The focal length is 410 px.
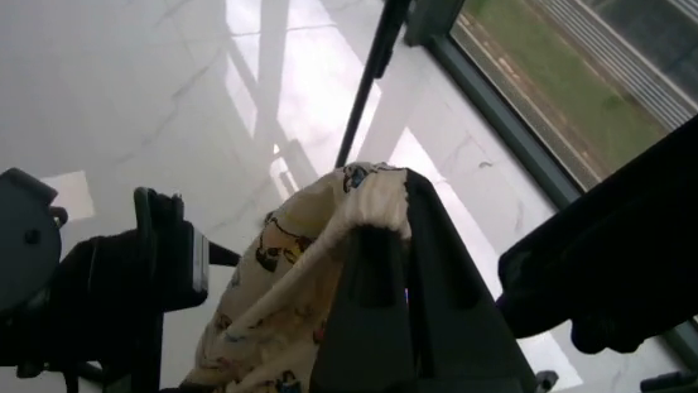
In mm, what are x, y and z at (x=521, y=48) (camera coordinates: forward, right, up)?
(1361, 589, 503)

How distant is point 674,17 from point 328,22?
1105 mm

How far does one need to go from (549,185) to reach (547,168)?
0.188 ft

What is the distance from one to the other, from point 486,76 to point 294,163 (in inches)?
32.65

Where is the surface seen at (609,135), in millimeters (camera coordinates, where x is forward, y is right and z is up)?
(1215, 796, 185)

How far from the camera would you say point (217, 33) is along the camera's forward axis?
4.626ft

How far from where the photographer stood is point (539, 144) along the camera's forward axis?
140.8 centimetres

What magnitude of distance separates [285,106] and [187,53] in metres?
0.367

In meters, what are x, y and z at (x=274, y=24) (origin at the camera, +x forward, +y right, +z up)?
(1.506, -0.273, 0.634)

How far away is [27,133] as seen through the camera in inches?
41.49

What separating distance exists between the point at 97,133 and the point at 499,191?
1.195m

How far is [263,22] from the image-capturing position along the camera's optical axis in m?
1.495

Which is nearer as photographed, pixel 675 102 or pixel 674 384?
pixel 674 384

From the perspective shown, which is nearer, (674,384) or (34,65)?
(674,384)

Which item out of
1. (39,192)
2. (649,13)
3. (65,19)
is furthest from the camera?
(65,19)

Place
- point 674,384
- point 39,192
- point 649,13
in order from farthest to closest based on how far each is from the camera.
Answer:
point 649,13
point 674,384
point 39,192

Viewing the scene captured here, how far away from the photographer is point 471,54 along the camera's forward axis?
61.08 inches

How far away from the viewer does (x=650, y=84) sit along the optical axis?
106.6 cm

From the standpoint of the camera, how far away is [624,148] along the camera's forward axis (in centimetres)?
119.2

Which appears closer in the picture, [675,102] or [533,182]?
[675,102]

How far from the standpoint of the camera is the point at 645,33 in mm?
1032

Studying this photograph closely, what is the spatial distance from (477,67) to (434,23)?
244mm

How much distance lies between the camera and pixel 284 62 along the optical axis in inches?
55.71
